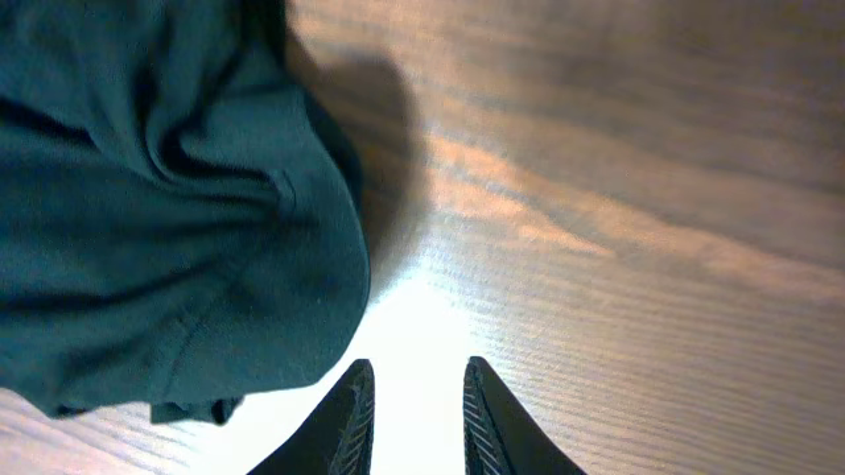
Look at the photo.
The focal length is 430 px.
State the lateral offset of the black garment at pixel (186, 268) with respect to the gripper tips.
3.7 inches to the left
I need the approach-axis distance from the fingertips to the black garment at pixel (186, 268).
around 3.1 inches
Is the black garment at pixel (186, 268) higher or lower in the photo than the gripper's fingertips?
higher
